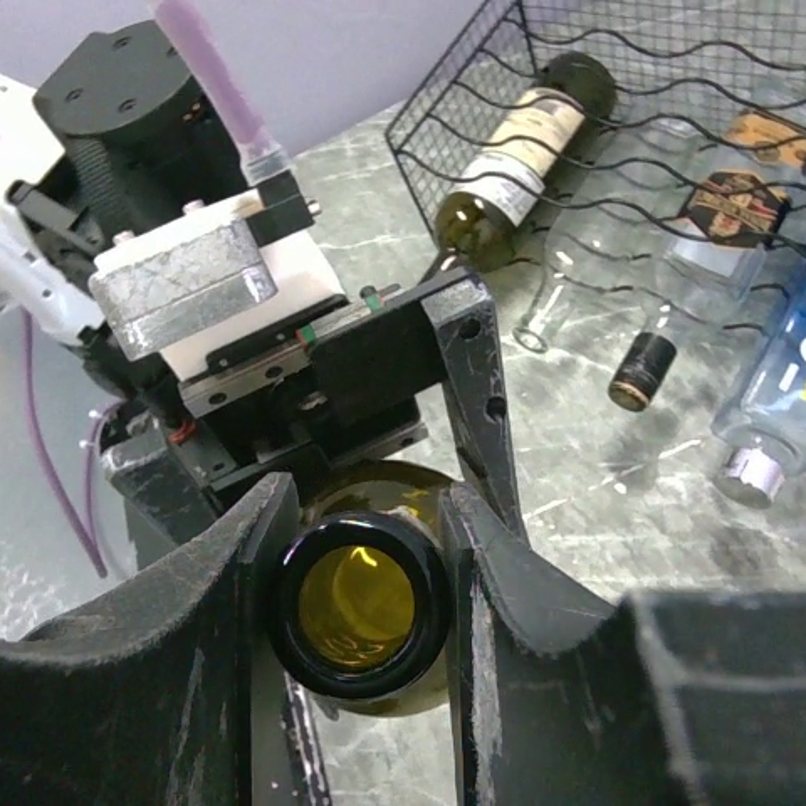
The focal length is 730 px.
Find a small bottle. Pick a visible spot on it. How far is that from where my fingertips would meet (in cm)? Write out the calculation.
Where the fingertips would meet: at (372, 491), depth ≈ 14.9 cm
Small bottle: at (489, 202), depth ≈ 57.0 cm
Ahead = object depth − fingertip depth = 57.0 − 14.9 = 42.1 cm
Right of the fingertips ≈ 7.5 cm
Down from the fingertips ≈ -17.3 cm
Straight-line distance = √(ahead² + right² + down²) = √(42.1² + 7.5² + (-17.3)²) = 46.1 cm
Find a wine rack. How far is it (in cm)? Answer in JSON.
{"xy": [687, 51], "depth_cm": 67.1}
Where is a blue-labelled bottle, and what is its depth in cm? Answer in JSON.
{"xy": [786, 420], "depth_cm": 41.1}
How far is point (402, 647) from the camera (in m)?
0.121
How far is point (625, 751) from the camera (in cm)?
3.9
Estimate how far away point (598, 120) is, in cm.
60.8
